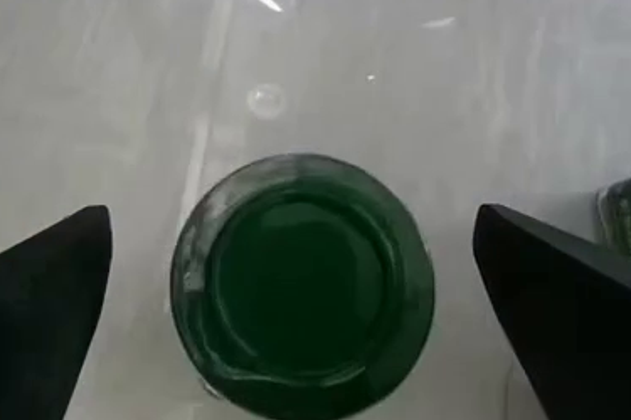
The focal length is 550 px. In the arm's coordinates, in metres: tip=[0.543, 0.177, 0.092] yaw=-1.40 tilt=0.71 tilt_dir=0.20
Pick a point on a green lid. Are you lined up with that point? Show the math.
Green lid: at (300, 264)
Where the gripper would land if it went straight down: (307, 238)
Offset right in the image ≈ -0.002 m
Offset up in the image ≈ -0.007 m
Image right, in the arm's axes = (cos(yaw), sin(yaw)) = (cos(-1.40), sin(-1.40)) = (0.170, -0.985)
Image up, in the arm's axes = (-sin(yaw), cos(yaw)) = (0.985, 0.170)
Move = offset right × image right + offset up × image up = -0.002 × (0.170, -0.985) + (-0.007) × (0.985, 0.170) = (-0.007, 0.001) m
New position = tip + move = (0.543, 0.177) + (-0.007, 0.001) = (0.536, 0.178) m
Distance to move = √((-0.007)² + 0.001²) = 0.007 m
Lined up (within 0.02 m)? 0.007 < 0.02, so yes
